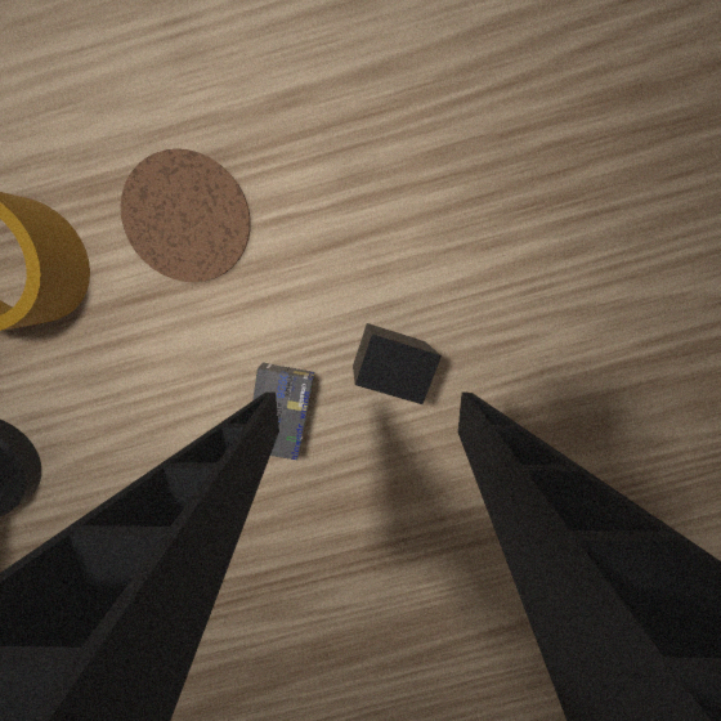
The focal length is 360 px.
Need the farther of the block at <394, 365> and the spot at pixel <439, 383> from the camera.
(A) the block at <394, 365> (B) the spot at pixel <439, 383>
(B)

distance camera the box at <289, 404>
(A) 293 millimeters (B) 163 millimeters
(A)

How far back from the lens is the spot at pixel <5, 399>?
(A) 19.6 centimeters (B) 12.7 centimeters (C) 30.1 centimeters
(C)

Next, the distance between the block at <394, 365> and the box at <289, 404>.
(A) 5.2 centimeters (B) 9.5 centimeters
(B)

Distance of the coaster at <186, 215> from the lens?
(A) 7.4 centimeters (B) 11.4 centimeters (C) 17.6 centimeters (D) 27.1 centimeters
(D)

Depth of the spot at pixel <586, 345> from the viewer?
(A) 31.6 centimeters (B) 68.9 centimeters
(A)

